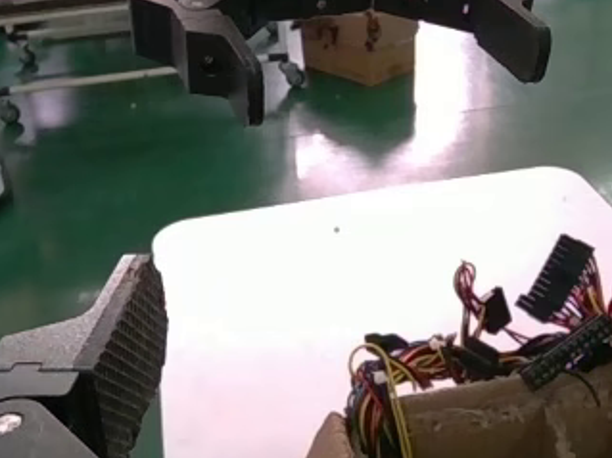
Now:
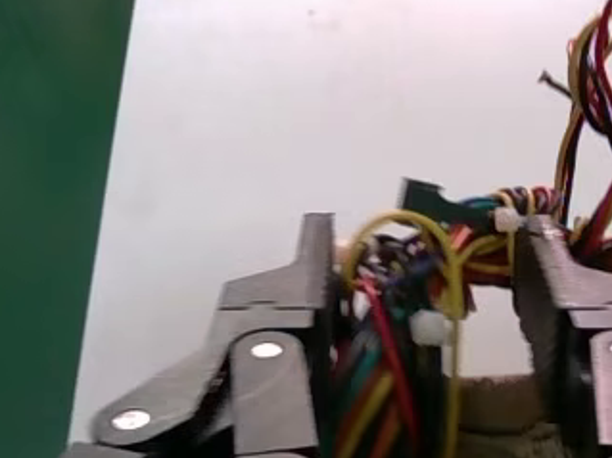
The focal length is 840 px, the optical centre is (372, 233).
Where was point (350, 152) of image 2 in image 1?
[329, 384]
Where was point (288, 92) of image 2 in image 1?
[279, 351]
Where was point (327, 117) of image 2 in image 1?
[309, 364]
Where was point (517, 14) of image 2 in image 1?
[424, 284]
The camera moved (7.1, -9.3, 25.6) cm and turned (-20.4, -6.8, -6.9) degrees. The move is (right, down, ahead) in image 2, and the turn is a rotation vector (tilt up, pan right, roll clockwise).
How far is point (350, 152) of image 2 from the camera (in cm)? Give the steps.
Same point in image 1: (329, 384)
Lens distortion: small
Without the rotation = (329, 384) rotated by (20.4, 6.8, 6.9) degrees = (430, 82)
Disparity in x = 430 − 350 = 80 px
Pixels from centre = 430 − 372 = 58 px
Depth = (focal length × move right − pixels from centre × move ahead) ÷ disparity = (840 × 7.1 − 58 × 25.6) ÷ 80 = (5964 − 1484.8) ÷ 80 = 4479.2 ÷ 80 = 56.0 cm
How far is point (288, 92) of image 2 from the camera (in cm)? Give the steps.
Same point in image 1: (279, 351)
Lens distortion: small
Without the rotation = (279, 351) rotated by (20.4, 6.8, 6.9) degrees = (384, 43)
Disparity in x = 384 − 288 = 96 px
Pixels from centre = 384 − 372 = 12 px
Depth = (focal length × move right − pixels from centre × move ahead) ÷ disparity = (840 × 7.1 − 12 × 25.6) ÷ 96 = (5964 − 307.2) ÷ 96 = 5656.8 ÷ 96 = 58.9 cm
